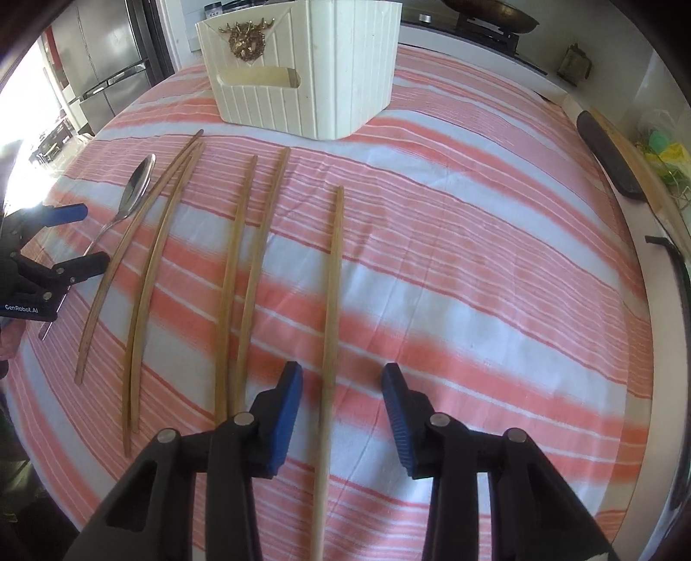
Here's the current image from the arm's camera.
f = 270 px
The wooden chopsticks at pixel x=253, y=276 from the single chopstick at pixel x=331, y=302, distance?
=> The distance is about 4.6 centimeters.
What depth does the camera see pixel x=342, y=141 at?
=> Looks like 19.1 centimeters.
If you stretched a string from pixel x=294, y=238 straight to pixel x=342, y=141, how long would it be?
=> About 10.5 centimeters, straight-line.
